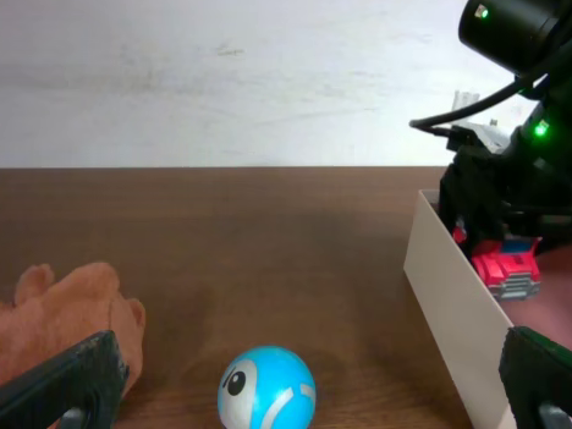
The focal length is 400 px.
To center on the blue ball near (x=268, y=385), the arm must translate left.
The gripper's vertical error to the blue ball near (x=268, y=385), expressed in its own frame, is 11.2cm down.
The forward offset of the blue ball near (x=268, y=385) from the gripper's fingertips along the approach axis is 8.3cm.
